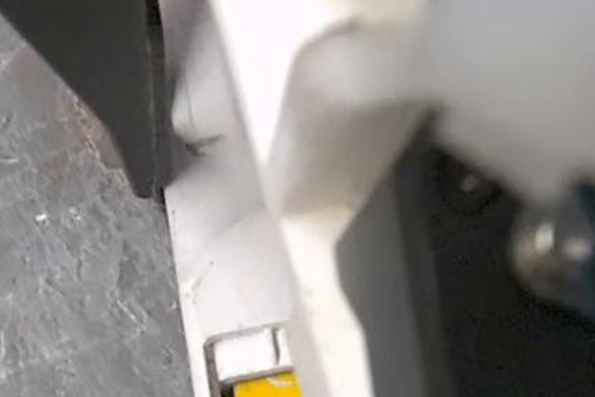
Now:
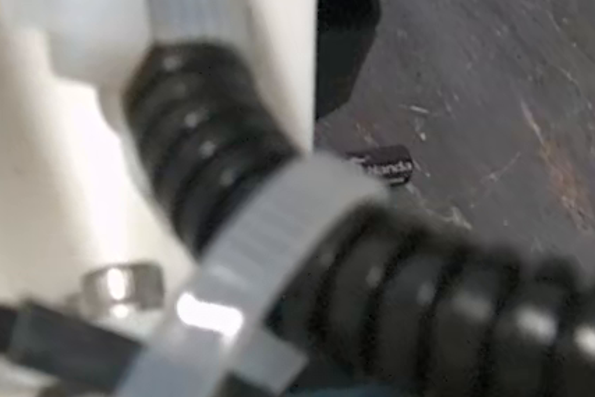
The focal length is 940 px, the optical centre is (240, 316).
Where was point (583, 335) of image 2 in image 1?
moved
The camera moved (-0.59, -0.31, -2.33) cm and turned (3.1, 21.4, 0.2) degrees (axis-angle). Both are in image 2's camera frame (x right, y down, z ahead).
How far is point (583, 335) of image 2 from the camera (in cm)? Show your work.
Match in image 1: it moved, so can't triangulate
Estimated depth ≈ 4.8 cm
